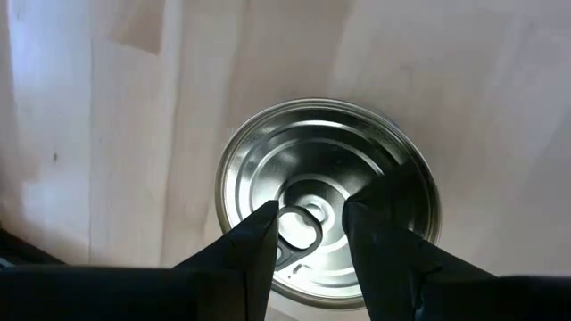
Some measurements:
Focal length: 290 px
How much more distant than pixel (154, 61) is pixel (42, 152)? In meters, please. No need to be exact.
roughly 0.05 m
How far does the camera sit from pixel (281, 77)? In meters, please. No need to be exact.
roughly 0.13 m
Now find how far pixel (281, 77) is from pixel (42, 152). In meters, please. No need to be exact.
roughly 0.17 m
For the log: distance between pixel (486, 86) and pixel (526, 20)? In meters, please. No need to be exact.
roughly 0.02 m
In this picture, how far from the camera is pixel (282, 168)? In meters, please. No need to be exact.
roughly 0.12 m
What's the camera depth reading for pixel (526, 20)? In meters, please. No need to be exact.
roughly 0.10 m
